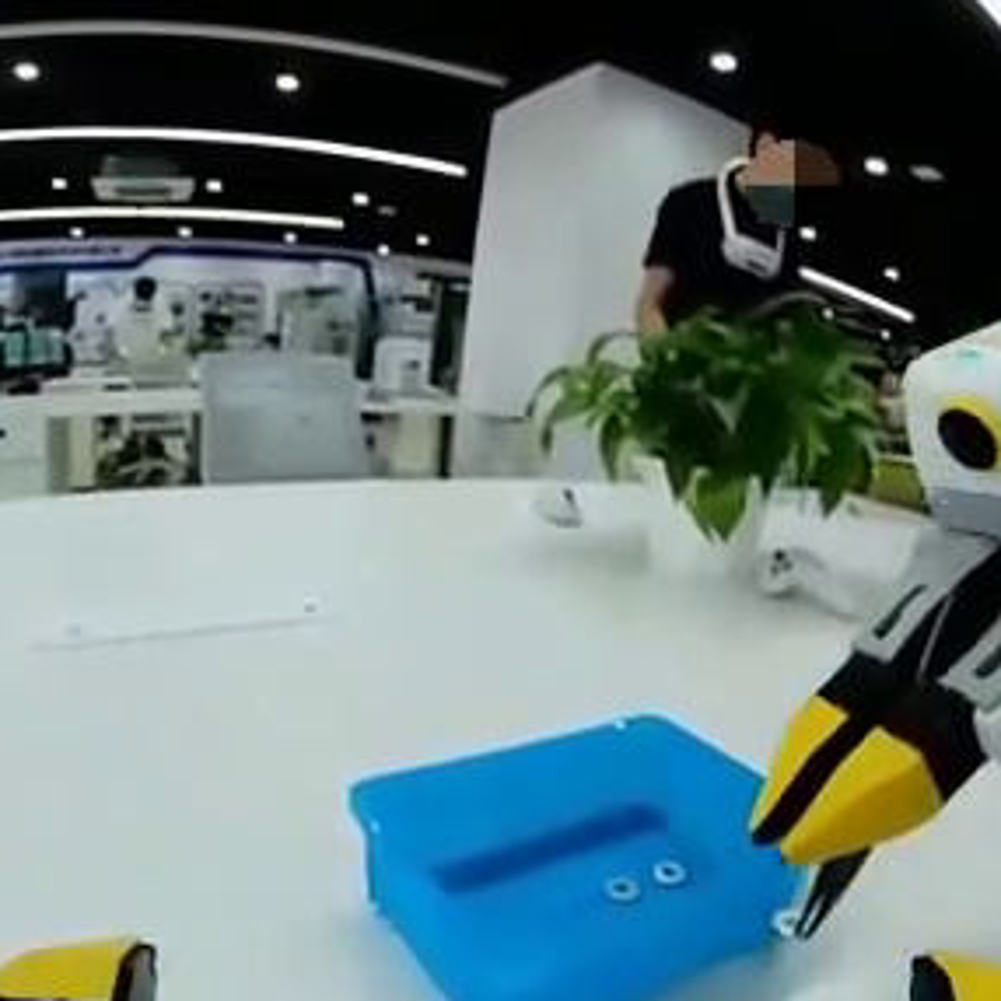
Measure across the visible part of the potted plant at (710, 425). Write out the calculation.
True span ~ 28.0 cm
Edges: (690, 321), (739, 565)
Apparent span = sqrt((739 - 690)**2 + (565 - 321)**2) = 249 px
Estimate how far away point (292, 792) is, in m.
0.35
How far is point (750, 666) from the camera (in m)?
0.59
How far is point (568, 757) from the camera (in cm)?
33.3
